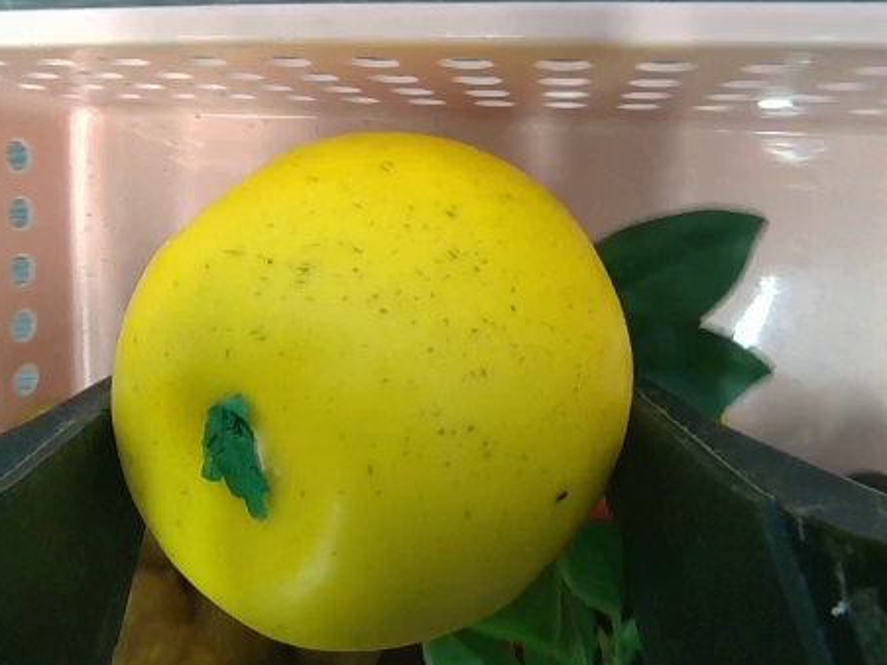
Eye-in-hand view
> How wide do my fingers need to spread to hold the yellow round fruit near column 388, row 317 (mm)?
74
